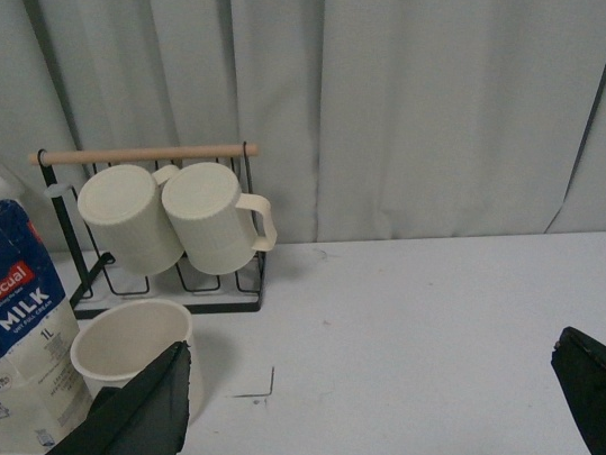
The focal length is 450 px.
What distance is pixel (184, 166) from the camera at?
48.8 centimeters
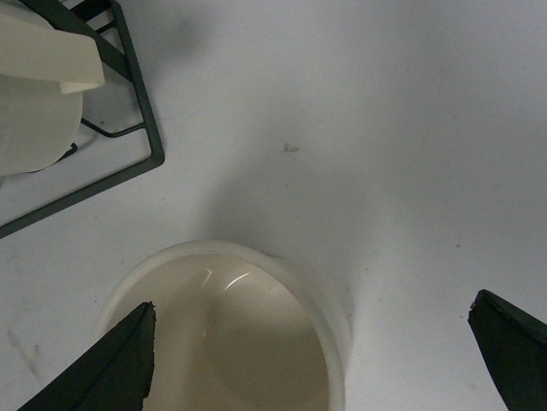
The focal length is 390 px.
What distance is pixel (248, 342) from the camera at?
21.1 centimeters
